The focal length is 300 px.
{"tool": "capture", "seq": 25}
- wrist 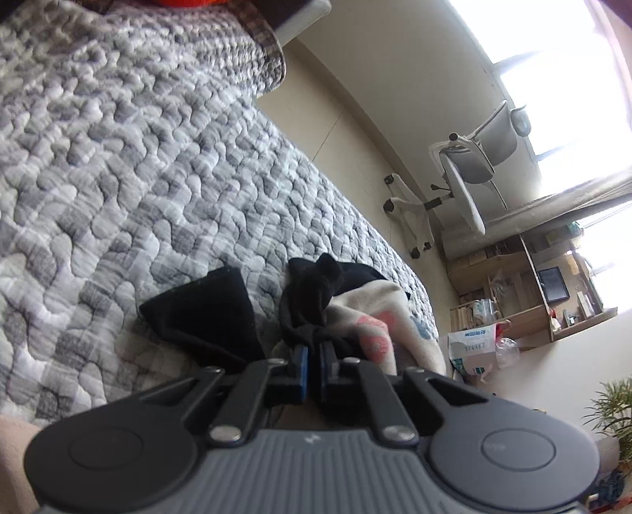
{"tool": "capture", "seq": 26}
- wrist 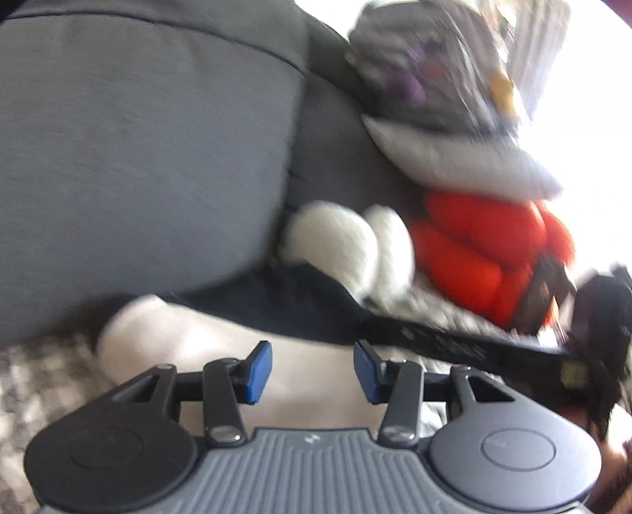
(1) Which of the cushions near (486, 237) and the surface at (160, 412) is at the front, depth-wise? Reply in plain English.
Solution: That's the surface at (160, 412).
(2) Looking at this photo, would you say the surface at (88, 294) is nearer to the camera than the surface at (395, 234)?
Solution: Yes
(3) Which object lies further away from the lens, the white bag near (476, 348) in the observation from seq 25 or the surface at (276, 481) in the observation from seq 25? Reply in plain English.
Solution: The white bag near (476, 348) in the observation from seq 25, it's more distant.
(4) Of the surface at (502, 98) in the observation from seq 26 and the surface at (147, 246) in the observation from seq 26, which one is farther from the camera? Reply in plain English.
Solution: The surface at (502, 98) in the observation from seq 26 is further away.
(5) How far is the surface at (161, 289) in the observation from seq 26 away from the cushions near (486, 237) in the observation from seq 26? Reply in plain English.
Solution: Close to 0.46 m.
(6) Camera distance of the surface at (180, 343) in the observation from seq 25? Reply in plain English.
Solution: About 0.15 m.
